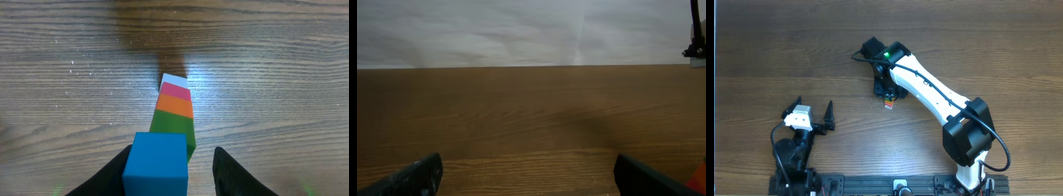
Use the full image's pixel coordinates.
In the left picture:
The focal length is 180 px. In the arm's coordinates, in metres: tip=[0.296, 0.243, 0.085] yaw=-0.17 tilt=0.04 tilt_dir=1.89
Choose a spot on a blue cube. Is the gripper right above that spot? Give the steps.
Blue cube: at (156, 164)
Going straight down, the gripper lands at: (177, 86)
Error right in the picture ≈ -0.007 m
Error up in the picture ≈ 0.012 m (measured parallel to the ground, though from here the point appears below the landing spot)
Picture right, in the arm's axes = (cos(yaw), sin(yaw)) = (cos(-0.17), sin(-0.17)) = (0.986, -0.169)
Picture up, in the arm's axes = (-sin(yaw), cos(yaw)) = (0.169, 0.986)
Move = error right × picture right + error up × picture up = -0.007 × (0.986, -0.169) + 0.012 × (0.169, 0.986) = (-0.005, 0.013) m
Goal = tip + move = (0.296, 0.243) + (-0.005, 0.013) = (0.291, 0.256) m
Length of the move = √((-0.005)² + 0.013²) = 0.014 m
Lined up (within 0.02 m)? 0.014 < 0.02, so yes
